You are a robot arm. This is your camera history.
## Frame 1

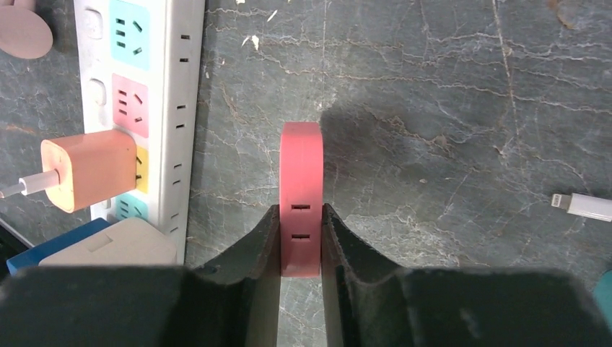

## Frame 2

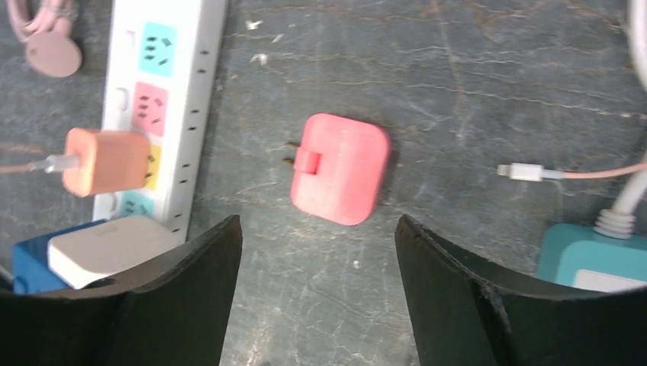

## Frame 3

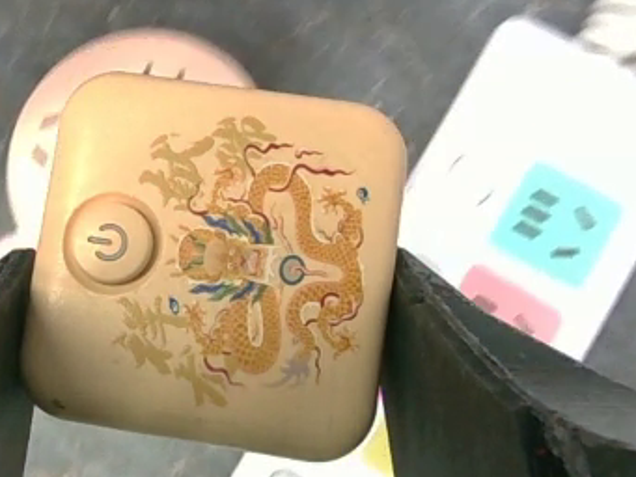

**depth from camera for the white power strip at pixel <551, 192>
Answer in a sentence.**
From the lens, the white power strip at pixel <551, 192> is about 28.3 cm away.

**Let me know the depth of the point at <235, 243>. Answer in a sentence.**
The point at <235, 243> lies at roughly 12.0 cm from the camera.

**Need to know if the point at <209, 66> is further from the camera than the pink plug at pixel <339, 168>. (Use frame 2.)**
yes

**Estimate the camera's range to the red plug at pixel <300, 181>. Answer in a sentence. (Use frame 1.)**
Along the camera's viewing axis, the red plug at pixel <300, 181> is 12.4 cm out.

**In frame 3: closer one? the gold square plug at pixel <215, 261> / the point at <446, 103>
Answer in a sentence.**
Weighing the gold square plug at pixel <215, 261> against the point at <446, 103> for camera distance, the nearer is the gold square plug at pixel <215, 261>.

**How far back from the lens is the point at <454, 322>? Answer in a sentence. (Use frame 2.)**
Along the camera's viewing axis, the point at <454, 322> is 8.3 cm out.

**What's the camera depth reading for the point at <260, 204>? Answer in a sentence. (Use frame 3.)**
The picture puts the point at <260, 204> at a depth of 12.0 cm.

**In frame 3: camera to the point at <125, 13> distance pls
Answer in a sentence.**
From the look of it, the point at <125, 13> is 32.5 cm from the camera.

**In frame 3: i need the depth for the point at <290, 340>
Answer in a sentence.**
Relative to the camera, the point at <290, 340> sits at a depth of 12.2 cm.

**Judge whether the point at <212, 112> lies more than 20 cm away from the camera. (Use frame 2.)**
yes

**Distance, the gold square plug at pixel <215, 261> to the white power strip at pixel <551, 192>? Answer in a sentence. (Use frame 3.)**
Measured point to point, the gold square plug at pixel <215, 261> and the white power strip at pixel <551, 192> are 18.9 cm apart.

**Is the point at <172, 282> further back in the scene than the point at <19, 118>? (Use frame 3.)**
no

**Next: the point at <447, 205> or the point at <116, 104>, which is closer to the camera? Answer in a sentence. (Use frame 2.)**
Between the point at <447, 205> and the point at <116, 104>, the one that comes first in depth is the point at <447, 205>.

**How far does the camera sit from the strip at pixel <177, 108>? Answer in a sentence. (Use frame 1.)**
The strip at pixel <177, 108> is at a depth of 19.4 cm.

